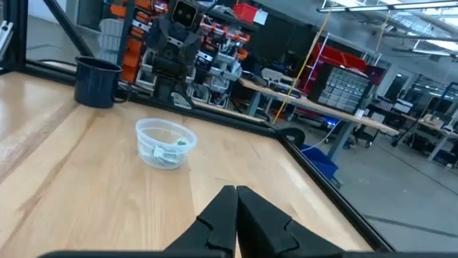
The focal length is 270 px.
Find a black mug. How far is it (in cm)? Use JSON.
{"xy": [97, 81], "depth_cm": 56.2}
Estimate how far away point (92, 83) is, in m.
0.562
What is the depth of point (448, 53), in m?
4.542
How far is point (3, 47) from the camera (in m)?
0.574
